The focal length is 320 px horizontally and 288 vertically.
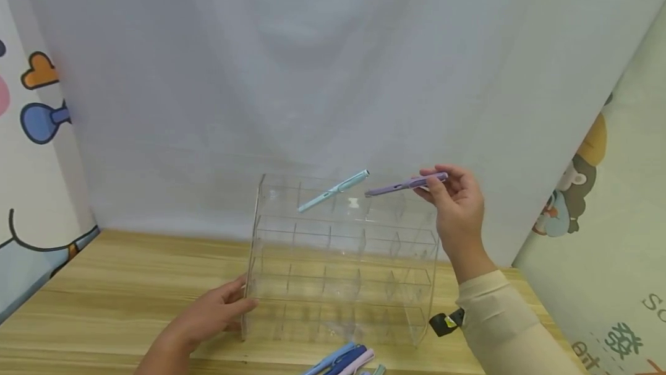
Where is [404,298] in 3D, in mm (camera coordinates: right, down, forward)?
(149, 257, 639)

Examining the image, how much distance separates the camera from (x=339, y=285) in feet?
2.132

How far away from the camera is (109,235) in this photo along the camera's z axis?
721mm

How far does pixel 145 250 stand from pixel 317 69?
21.90 inches

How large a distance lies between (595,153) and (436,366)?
21.85 inches

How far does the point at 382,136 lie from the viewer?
646mm

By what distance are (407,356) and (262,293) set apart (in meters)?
0.301

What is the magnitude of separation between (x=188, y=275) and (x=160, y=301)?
2.76 inches

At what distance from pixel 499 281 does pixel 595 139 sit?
462mm

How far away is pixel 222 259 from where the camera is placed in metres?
0.691

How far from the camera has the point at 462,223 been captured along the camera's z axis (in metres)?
0.399

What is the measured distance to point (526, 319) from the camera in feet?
1.126

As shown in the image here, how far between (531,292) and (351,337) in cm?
42.8

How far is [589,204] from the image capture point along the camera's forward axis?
62.9cm

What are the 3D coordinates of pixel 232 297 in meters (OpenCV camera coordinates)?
(-0.162, 0.197, 0.510)

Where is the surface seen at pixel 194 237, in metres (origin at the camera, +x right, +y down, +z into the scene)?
(-0.306, 0.124, 0.710)

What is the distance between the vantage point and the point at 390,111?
0.639 metres

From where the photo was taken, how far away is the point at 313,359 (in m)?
0.505
